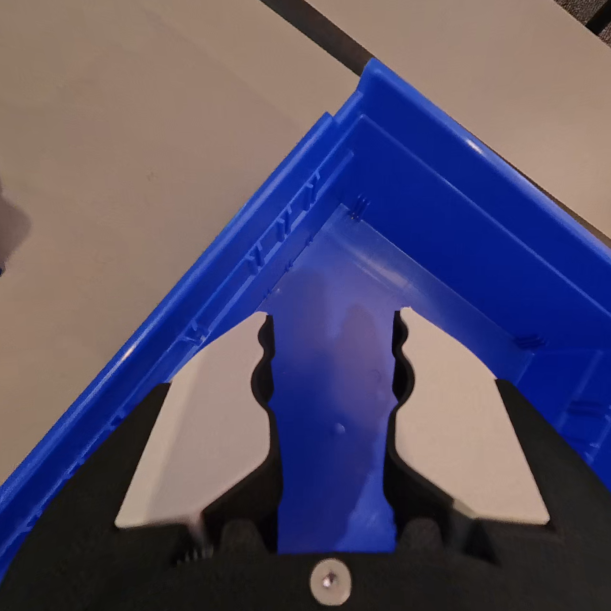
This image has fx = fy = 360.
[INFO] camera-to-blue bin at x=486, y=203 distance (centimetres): 17.8
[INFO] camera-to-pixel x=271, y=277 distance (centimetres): 22.5
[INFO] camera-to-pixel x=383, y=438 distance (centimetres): 23.1
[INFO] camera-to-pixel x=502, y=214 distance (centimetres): 17.6
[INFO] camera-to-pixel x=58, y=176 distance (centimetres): 24.8
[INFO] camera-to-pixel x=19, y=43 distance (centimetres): 26.3
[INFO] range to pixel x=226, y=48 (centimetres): 27.6
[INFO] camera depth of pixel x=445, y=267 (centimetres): 23.9
